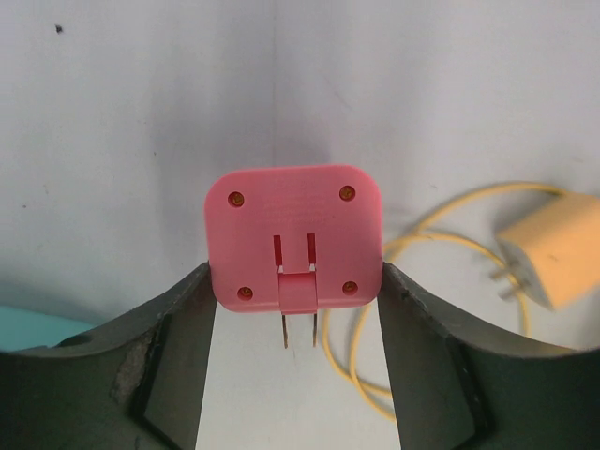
(1) To swap the pink adapter and the plug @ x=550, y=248, which way should someone at the camera slide the pink adapter, right or left?
Solution: right
(2) If someone at the camera is told to take the rightmost of the two, which do they pick, the pink adapter or the plug?
Solution: the plug
